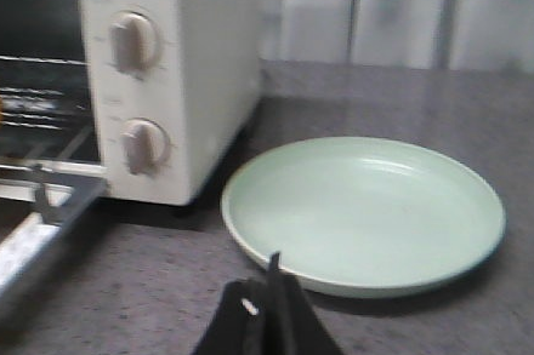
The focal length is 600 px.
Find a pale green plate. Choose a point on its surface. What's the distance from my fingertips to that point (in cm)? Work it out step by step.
Where the fingertips would meet: at (267, 325), depth ≈ 11.7 cm
Pale green plate: at (368, 217), depth ≈ 45.1 cm
Forward = object depth − fingertip depth = 45.1 − 11.7 = 33.4 cm
Right of the fingertips ≈ 8.5 cm
Down from the fingertips ≈ 1.0 cm
Distance = √(forward² + right² + down²) = √(33.4² + 8.5² + 1.0²) = 34.5 cm
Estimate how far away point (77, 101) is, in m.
0.59
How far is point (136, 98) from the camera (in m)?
0.40
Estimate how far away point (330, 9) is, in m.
0.74
